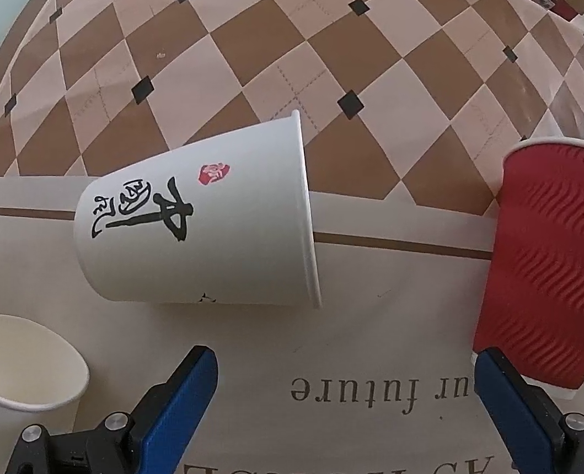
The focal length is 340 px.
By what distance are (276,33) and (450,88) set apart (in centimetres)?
11.5

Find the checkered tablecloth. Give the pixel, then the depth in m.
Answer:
(292,19), 0.187 m

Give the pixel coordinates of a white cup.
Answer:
(17, 377)

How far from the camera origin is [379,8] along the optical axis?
0.630 feet

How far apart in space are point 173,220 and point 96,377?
4.63 inches

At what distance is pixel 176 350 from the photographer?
0.157 metres

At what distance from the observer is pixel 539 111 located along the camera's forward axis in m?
0.189

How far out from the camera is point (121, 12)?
18.4 cm

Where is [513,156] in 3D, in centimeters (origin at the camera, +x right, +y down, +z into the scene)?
(11.0, -4.3, 14.2)

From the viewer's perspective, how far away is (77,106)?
0.173 m

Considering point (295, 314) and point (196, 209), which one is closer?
point (196, 209)

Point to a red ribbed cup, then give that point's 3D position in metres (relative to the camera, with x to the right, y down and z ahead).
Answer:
(562, 261), at (0.109, 0.009, 0.106)

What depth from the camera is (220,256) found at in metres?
0.103

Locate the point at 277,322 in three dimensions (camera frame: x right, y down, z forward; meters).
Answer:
(-0.007, 0.041, 0.161)

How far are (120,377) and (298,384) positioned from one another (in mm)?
95

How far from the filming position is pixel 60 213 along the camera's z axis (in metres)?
0.164

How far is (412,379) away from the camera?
0.159m

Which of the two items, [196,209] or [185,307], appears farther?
[185,307]

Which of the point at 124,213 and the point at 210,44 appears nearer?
the point at 124,213
